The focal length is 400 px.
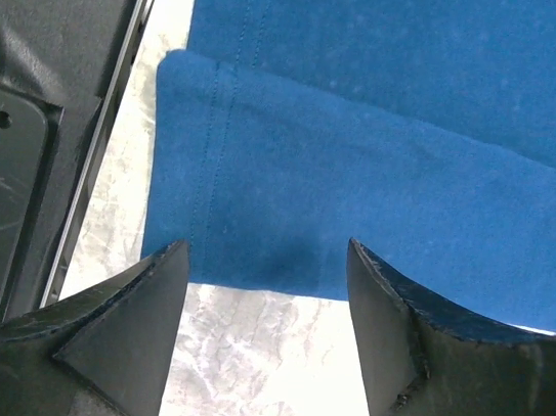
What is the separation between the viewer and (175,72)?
139 mm

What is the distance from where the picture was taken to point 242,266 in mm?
178

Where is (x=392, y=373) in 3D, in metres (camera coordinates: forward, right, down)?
(0.087, 0.025, 0.036)

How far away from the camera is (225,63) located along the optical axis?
14.7cm

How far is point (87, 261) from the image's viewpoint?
172 millimetres

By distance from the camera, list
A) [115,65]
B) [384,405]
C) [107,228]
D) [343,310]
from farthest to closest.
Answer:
1. [343,310]
2. [107,228]
3. [115,65]
4. [384,405]

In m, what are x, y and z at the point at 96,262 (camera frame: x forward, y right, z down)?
(0.172, -0.078, 0.023)

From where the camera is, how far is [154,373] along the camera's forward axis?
0.110 metres

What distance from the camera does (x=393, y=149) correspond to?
16.8cm

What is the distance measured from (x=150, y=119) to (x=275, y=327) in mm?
111

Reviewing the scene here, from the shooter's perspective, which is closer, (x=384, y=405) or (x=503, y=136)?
(x=384, y=405)

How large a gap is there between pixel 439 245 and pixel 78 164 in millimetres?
160

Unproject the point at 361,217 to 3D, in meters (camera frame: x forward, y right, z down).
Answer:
(0.178, 0.037, 0.004)

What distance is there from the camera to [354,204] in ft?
0.575

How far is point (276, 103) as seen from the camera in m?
0.154

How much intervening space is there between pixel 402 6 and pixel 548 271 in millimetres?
144

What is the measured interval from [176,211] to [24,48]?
0.258 ft

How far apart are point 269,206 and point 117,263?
7.0 centimetres

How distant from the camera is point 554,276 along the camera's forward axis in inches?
7.68

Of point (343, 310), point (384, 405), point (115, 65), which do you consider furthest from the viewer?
point (343, 310)

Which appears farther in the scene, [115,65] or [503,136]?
[503,136]

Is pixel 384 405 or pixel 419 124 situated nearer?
pixel 384 405

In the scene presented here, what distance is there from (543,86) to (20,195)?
0.216 metres
